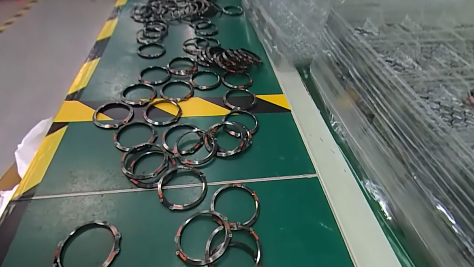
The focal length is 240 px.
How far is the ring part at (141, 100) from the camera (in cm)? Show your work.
Endpoints: (120, 94), (156, 94)
Real size ≈ 5.1 cm
Size in the image = 156 - 120 = 36 px
Distance from the camera = focal length · real size / size in the image = 240 · 5.1 / 36 = 34.0 cm
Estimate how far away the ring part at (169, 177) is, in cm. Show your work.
Endpoints: (157, 187), (207, 188)
Real size ≈ 5.1 cm
Size in the image = √((207 - 157)² + (188 - 187)²) = 50 px
Distance from the camera = focal length · real size / size in the image = 240 · 5.1 / 50 = 24.5 cm
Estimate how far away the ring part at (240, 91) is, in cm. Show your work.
Endpoints: (222, 98), (257, 99)
Real size ≈ 4.8 cm
Size in the image = √((257 - 222)² + (99 - 98)²) = 35 px
Distance from the camera = focal length · real size / size in the image = 240 · 4.8 / 35 = 32.9 cm
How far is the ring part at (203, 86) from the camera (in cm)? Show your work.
Endpoints: (189, 80), (221, 80)
Real size ≈ 4.9 cm
Size in the image = 221 - 189 = 32 px
Distance from the camera = focal length · real size / size in the image = 240 · 4.9 / 32 = 36.8 cm
